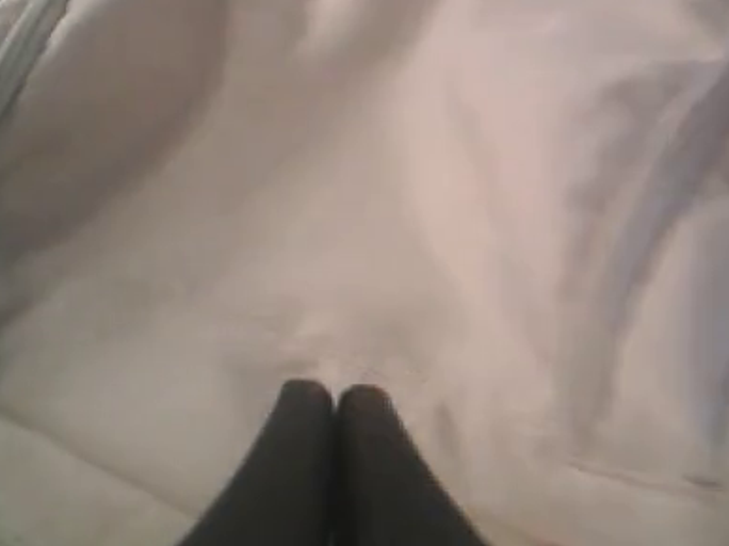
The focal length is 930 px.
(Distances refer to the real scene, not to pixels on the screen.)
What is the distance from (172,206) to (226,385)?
0.307 ft

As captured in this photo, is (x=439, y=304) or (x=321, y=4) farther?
(x=321, y=4)

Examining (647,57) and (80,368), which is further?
(80,368)

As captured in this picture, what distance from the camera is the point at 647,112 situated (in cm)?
27.2

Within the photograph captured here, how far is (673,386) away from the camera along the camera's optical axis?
0.775 feet

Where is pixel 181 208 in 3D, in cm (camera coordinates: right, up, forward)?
(-7.9, 2.8, 39.6)

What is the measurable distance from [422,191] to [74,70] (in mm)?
165

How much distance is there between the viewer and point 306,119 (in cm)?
39.5

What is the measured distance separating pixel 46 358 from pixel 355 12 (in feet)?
0.63

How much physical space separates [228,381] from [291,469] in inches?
10.13

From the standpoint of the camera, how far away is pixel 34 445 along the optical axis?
34.1 cm

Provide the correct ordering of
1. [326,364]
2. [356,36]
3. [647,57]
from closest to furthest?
1. [647,57]
2. [326,364]
3. [356,36]

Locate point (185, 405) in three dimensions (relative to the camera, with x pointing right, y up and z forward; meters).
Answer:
(-0.066, -0.048, 0.342)

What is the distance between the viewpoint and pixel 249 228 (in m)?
0.38

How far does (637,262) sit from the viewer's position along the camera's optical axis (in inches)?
9.93

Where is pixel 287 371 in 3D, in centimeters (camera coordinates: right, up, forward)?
(-2.9, -3.6, 34.5)

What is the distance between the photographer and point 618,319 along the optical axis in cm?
25.1

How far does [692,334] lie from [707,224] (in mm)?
32

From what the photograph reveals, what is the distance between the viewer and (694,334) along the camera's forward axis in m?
0.24

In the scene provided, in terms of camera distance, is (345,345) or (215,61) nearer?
(345,345)

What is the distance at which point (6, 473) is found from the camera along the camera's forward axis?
33.6 cm

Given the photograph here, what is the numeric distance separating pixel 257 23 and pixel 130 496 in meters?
0.22

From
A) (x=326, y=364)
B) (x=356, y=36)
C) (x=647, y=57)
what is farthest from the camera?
(x=356, y=36)
